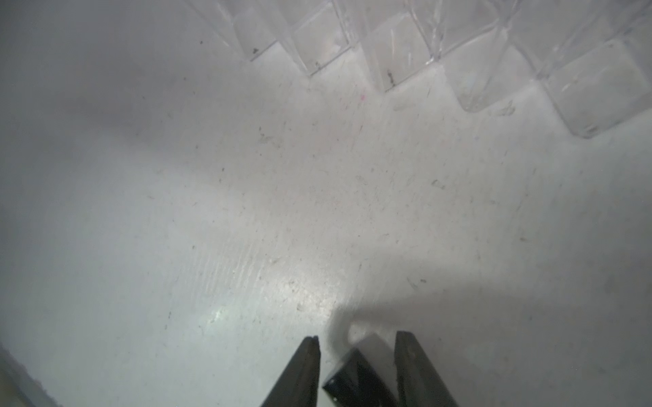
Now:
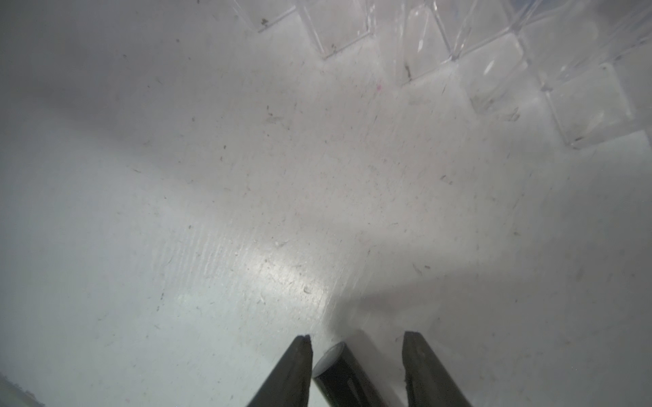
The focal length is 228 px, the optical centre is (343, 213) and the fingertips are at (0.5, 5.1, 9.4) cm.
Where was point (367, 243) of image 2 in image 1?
[358, 257]
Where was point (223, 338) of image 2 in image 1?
[222, 358]
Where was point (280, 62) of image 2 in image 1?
[270, 85]
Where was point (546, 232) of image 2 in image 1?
[560, 237]
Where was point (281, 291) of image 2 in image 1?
[275, 309]
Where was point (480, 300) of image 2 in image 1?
[486, 317]
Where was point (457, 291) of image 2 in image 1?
[459, 307]
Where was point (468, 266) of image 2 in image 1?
[469, 278]
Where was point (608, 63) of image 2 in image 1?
[615, 39]
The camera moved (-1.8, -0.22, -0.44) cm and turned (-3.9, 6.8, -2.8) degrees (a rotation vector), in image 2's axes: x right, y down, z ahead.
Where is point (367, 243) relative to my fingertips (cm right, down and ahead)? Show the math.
Same point in image 1: (358, 257)
Lens distortion: small
Without the rotation = (358, 257) rotated by (3.9, -6.8, 2.8) degrees = (329, 241)
Parallax in x = 329 - 367 = -38 px
Pixels from centre = 329 - 343 = -14 px
Depth = (focal length * move right - pixels from centre * move ahead) / parallax = (228 * (-1.8) - (-14) * (-0.44)) / (-38) = (-410.4 - 6.16) / (-38) = -416.56 / (-38) = 11.0 cm
Right of the camera = (x - centre x) * depth / focal length = (367 - 343) * 11.0 / 228 = 1.2 cm
Down from the camera = (y - centre y) * depth / focal length = (243 - 213) * 11.0 / 228 = 1.4 cm
From the fingertips = (right, down, depth) - fingertips = (1.2, 1.4, 11.0) - (0.5, 5.1, 9.4) = (0.7, -3.7, 1.6) cm
Would the fingertips close on that exact spot? no
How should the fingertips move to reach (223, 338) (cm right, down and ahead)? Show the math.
Same point in image 1: (222, 358)
Lens distortion: small
Without the rotation = (222, 358) rotated by (3.9, -6.8, 2.8) degrees = (184, 340)
Parallax in x = 184 - 223 = -39 px
Pixels from centre = 184 - 343 = -159 px
Depth = (focal length * move right - pixels from centre * move ahead) / parallax = (228 * (-1.8) - (-159) * (-0.44)) / (-39) = (-410.4 - 69.96) / (-39) = -480.36 / (-39) = 12.3 cm
Right of the camera ~ -6.6 cm
Down from the camera ~ 6.4 cm
From the fingertips = (right, down, depth) - fingertips = (-6.6, 6.4, 12.3) - (0.5, 5.1, 9.4) = (-7.1, 1.3, 2.9) cm
Would the fingertips close on that exact spot? no
